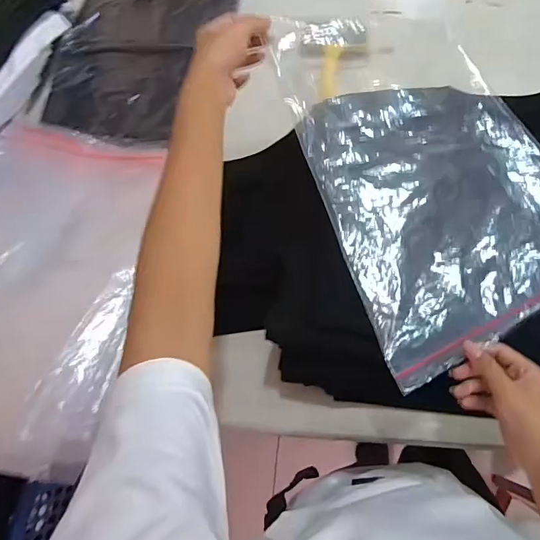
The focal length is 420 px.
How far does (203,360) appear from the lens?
1.038ft

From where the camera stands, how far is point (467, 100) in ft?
1.547

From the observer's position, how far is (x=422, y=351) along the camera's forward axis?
0.397 metres

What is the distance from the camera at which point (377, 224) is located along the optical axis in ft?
1.392

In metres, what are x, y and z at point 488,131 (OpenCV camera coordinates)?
(0.266, -0.169, 0.466)

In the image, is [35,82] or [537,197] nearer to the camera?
[537,197]

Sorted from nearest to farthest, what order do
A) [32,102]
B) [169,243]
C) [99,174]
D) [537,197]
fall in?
[169,243] → [537,197] → [99,174] → [32,102]

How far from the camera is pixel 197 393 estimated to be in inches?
10.73

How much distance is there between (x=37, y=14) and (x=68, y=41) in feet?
0.188

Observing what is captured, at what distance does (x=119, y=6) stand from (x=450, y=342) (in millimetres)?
792

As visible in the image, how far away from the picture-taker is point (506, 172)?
45.2cm

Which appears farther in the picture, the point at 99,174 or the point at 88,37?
the point at 88,37

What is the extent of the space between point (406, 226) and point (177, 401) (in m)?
0.290

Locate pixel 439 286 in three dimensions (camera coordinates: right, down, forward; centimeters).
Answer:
(17.6, 1.6, 41.5)

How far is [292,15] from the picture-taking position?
724mm

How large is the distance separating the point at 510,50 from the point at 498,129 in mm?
264

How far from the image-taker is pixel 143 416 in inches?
9.39

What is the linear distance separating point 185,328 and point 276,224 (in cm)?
30.0

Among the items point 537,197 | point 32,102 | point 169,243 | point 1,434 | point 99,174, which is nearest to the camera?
point 169,243

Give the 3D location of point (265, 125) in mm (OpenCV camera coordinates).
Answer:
(-4, -200, 572)

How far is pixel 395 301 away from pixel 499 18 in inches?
22.26

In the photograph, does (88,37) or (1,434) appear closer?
(1,434)

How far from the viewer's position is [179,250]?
32.3 centimetres
